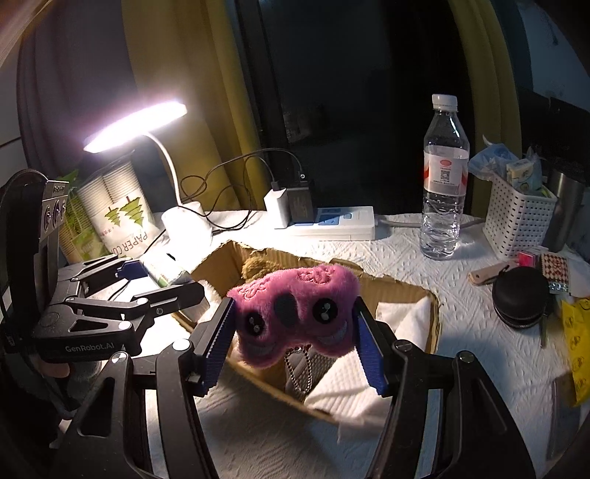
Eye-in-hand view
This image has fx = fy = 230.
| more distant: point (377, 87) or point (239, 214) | point (377, 87) |
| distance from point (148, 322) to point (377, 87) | 83 cm |
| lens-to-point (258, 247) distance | 40 cm |
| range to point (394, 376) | 6 cm |
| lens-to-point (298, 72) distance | 59 cm |
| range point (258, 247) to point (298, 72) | 59 cm |
